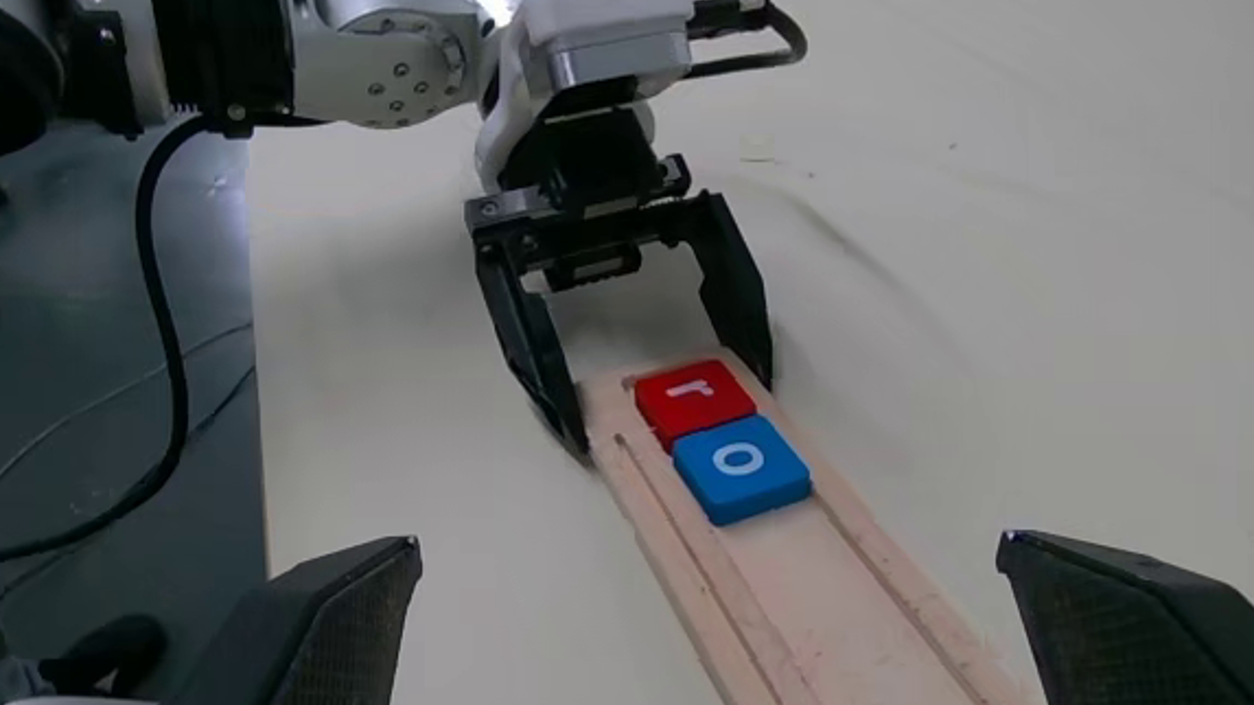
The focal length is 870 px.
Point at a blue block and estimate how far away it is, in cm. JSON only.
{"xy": [738, 467], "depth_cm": 24.6}
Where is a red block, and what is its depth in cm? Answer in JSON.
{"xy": [694, 397], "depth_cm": 27.0}
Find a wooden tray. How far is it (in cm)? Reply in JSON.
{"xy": [869, 703], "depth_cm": 19.9}
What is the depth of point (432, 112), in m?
0.306
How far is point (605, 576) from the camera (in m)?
0.240
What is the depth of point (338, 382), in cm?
31.3
